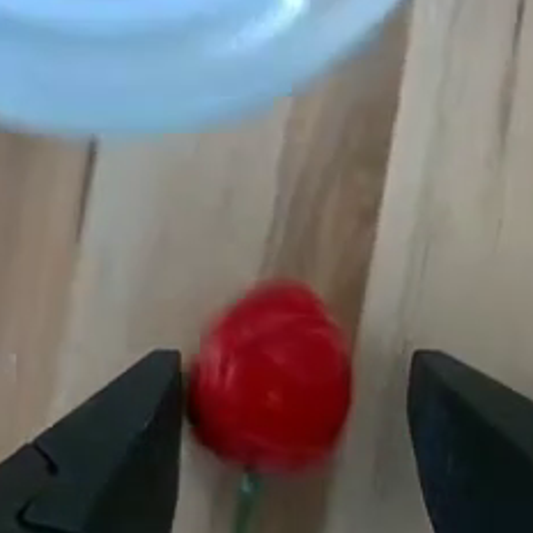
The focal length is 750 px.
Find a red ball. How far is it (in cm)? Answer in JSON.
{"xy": [269, 375], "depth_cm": 10.3}
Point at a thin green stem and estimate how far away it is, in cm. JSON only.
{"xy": [249, 490], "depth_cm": 11.1}
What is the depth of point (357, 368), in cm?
11.4
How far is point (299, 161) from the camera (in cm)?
11.6
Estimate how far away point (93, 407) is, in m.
0.083
